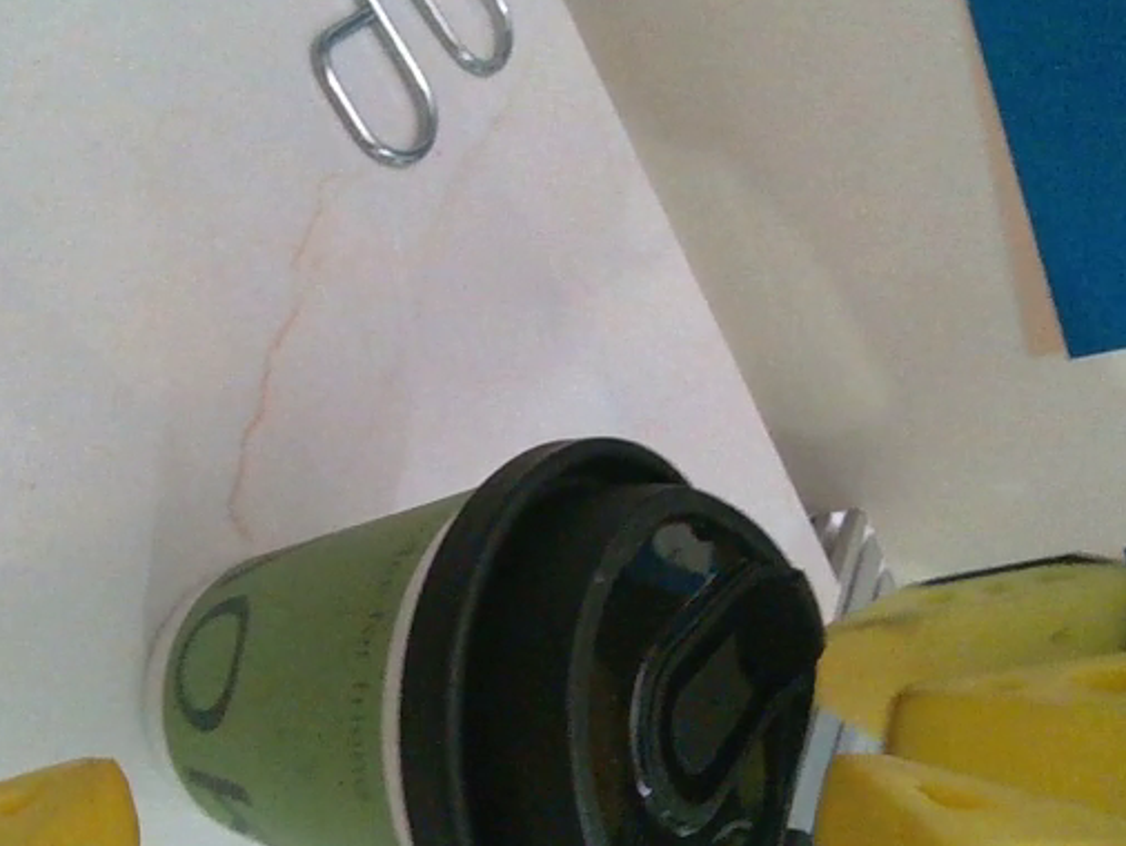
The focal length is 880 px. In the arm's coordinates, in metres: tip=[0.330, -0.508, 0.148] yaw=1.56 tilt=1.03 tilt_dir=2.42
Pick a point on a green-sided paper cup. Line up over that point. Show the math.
Green-sided paper cup: at (510, 702)
Where the gripper would land: (27, 762)
Offset right in the image: about 0.019 m
Offset up in the image: about 0.011 m
Image right, in the arm's axes = (cos(yaw), sin(yaw)) = (cos(1.56), sin(1.56)) = (0.011, 1.000)
Image up, in the arm's axes = (-sin(yaw), cos(yaw)) = (-1.000, 0.011)
Move = offset right * image right + offset up * image up = 0.019 * (0.011, 1.000) + 0.011 * (-1.000, 0.011) = (-0.011, 0.019) m
Target = tip + move = (0.330, -0.508) + (-0.011, 0.019) = (0.319, -0.489) m
Distance to move = sqrt((-0.011)^2 + 0.019^2) = 0.022 m
Already lined up (within 0.02 m)? 0.022 >= 0.02, so no
